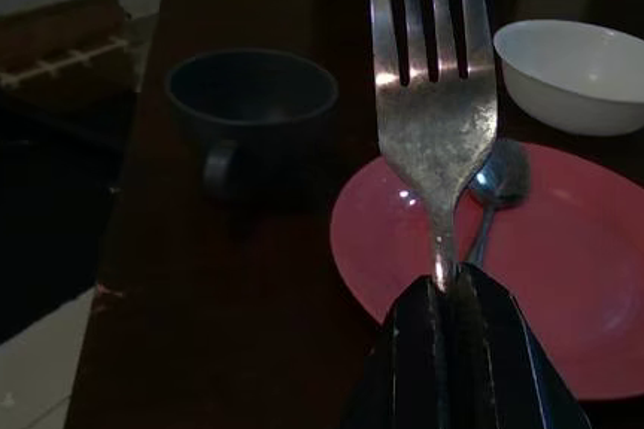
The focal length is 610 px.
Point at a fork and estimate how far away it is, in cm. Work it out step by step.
Pixel: (427, 94)
Endpoints: (374, 85), (495, 77)
Apparent size = sqrt((495 - 374)^2 + (85 - 77)^2) = 121 px
True size ≈ 2.4 cm
Distance = focal length * true size / apparent size = 610 * 2.4 / 121 = 12.1 cm
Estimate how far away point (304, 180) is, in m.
0.36
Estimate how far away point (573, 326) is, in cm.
29.2
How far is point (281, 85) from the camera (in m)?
0.36
